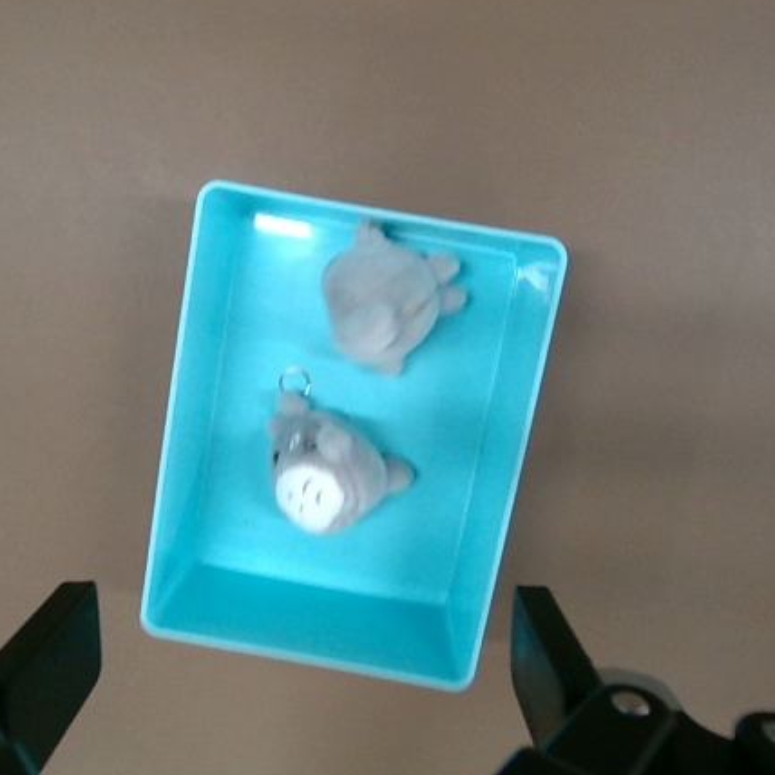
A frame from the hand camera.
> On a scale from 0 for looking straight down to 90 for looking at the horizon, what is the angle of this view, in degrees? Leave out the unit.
11
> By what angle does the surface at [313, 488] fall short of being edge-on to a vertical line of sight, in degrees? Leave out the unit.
72
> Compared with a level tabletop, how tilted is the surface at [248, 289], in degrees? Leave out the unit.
2
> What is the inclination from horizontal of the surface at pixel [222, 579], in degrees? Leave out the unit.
85
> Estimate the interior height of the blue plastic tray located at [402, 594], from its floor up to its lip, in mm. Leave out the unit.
100
